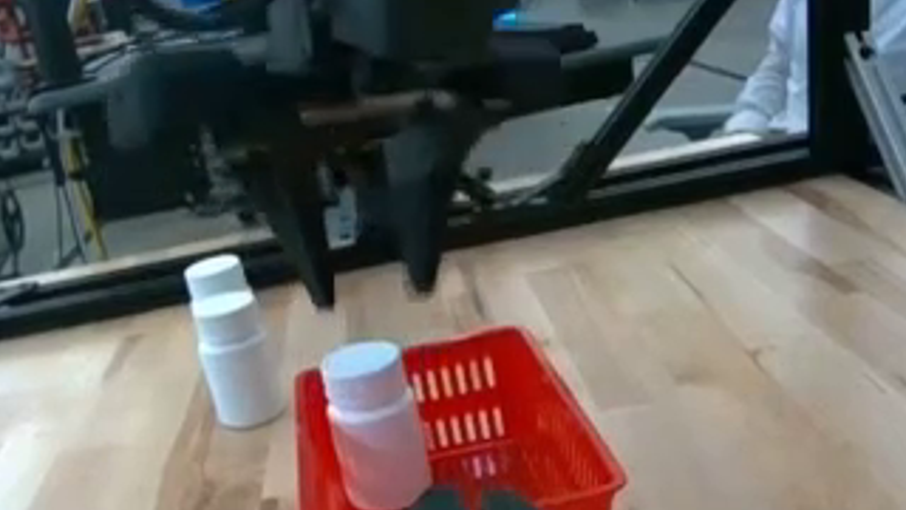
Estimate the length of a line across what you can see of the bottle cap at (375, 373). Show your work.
Physical size ≈ 3.5 cm
Endpoints: (327, 384), (404, 367)
Size in the image = √((404 - 327)² + (384 - 367)²) = 79 px
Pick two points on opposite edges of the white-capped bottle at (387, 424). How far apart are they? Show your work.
Physical size ≈ 3.7 cm
Endpoints: (335, 438), (418, 417)
Size in the image = √((418 - 335)² + (438 - 417)²) = 86 px
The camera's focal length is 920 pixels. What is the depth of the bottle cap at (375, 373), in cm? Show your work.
Depth = focal length · physical size / size in the image = 920 · 3.5 / 79 = 40.8 cm
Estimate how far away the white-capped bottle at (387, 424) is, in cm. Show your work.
Depth = focal length · physical size / size in the image = 920 · 3.7 / 86 = 39.6 cm
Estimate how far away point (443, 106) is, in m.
0.373
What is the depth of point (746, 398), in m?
0.437
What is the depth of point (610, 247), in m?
0.662
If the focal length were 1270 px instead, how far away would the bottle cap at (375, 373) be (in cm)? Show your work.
Depth = focal length · physical size / size in the image = 1270 · 3.5 / 79 = 56.3 cm
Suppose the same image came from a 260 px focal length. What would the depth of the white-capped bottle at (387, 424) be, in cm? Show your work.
Depth = focal length · physical size / size in the image = 260 · 3.7 / 86 = 11.2 cm
